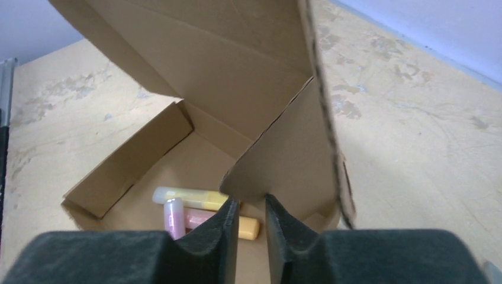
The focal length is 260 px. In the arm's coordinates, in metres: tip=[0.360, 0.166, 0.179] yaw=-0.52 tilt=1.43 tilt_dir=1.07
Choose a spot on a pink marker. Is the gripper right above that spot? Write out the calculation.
Pink marker: pixel (173, 205)
Going straight down, the gripper lands at: (276, 255)
Error right in the picture ≈ -0.120 m
Error up in the picture ≈ 0.055 m
Picture right, in the arm's axes = (cos(yaw), sin(yaw)) = (cos(-0.52), sin(-0.52)) = (0.868, -0.497)
Picture up, in the arm's axes = (-sin(yaw), cos(yaw)) = (0.497, 0.868)
Move = error right × picture right + error up × picture up = -0.120 × (0.868, -0.497) + 0.055 × (0.497, 0.868) = (-0.077, 0.107) m
New position = tip + move = (0.360, 0.166) + (-0.077, 0.107) = (0.283, 0.273) m
Distance to move = √((-0.077)² + 0.107²) = 0.132 m
Lined up (within 0.02 m)? 0.132 ≥ 0.02, so no
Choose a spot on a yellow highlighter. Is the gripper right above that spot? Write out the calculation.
Yellow highlighter: pixel (199, 199)
Going straight down, the gripper lands at: (276, 255)
Error right in the picture ≈ -0.090 m
Error up in the picture ≈ 0.065 m
Picture right, in the arm's axes = (cos(yaw), sin(yaw)) = (cos(-0.52), sin(-0.52)) = (0.868, -0.497)
Picture up, in the arm's axes = (-sin(yaw), cos(yaw)) = (0.497, 0.868)
Move = error right × picture right + error up × picture up = -0.090 × (0.868, -0.497) + 0.065 × (0.497, 0.868) = (-0.046, 0.101) m
New position = tip + move = (0.360, 0.166) + (-0.046, 0.101) = (0.314, 0.267) m
Distance to move = √((-0.046)² + 0.101²) = 0.111 m
Lined up (within 0.02 m)? 0.111 ≥ 0.02, so no
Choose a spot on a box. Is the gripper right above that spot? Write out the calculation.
Box: pixel (241, 141)
Going straight down, the gripper lands at: (276, 255)
Error right in the picture ≈ -0.031 m
Error up in the picture ≈ 0.116 m
Picture right, in the arm's axes = (cos(yaw), sin(yaw)) = (cos(-0.52), sin(-0.52)) = (0.868, -0.497)
Picture up, in the arm's axes = (-sin(yaw), cos(yaw)) = (0.497, 0.868)
Move = error right × picture right + error up × picture up = -0.031 × (0.868, -0.497) + 0.116 × (0.497, 0.868) = (0.031, 0.116) m
New position = tip + move = (0.360, 0.166) + (0.031, 0.116) = (0.391, 0.282) m
Distance to move = √(0.031² + 0.116²) = 0.120 m
Lined up (within 0.02 m)? 0.120 ≥ 0.02, so no
